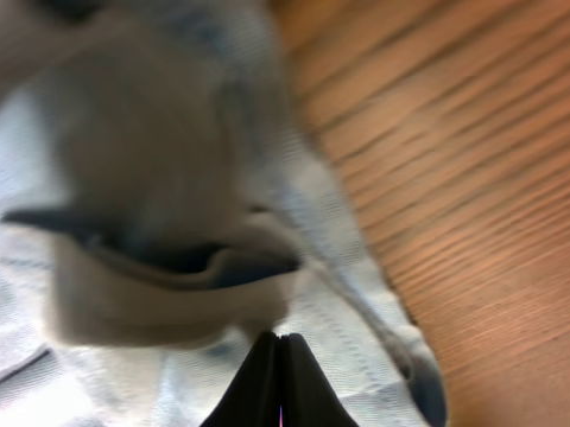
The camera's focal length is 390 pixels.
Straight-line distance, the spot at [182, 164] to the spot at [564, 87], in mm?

approx. 82 millimetres

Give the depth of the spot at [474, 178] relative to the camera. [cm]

approx. 9.3 centimetres

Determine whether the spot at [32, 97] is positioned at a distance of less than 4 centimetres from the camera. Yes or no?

no

